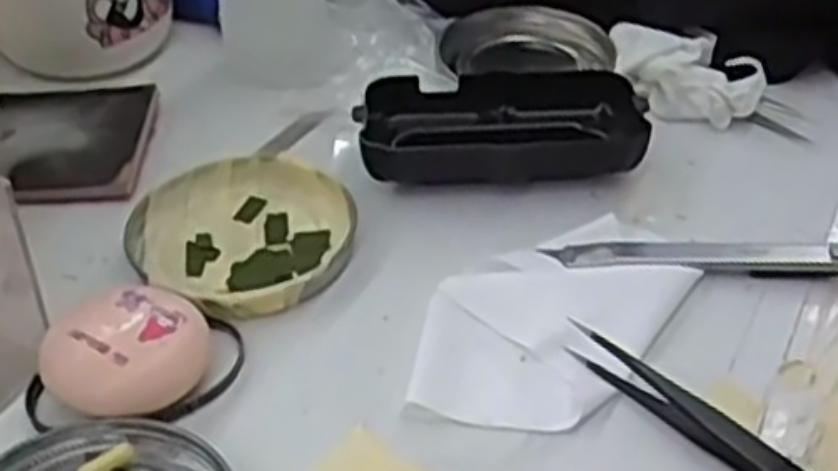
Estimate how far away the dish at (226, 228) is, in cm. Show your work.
Edges: (124, 236), (355, 236)
Real size: about 8.3 cm
Size in pixels = 355 - 124 = 231 px
Focal length: about 1090 px
Depth = focal length * real size / size in pixels = 1090 * 8.3 / 231 = 39.2 cm
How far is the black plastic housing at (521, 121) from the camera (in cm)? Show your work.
Edges: (358, 134), (652, 126)
Real size: about 11.6 cm
Size in pixels = sqrt((652 - 358)^2 + (134 - 126)^2) = 294 px
Depth = focal length * real size / size in pixels = 1090 * 11.6 / 294 = 43.0 cm
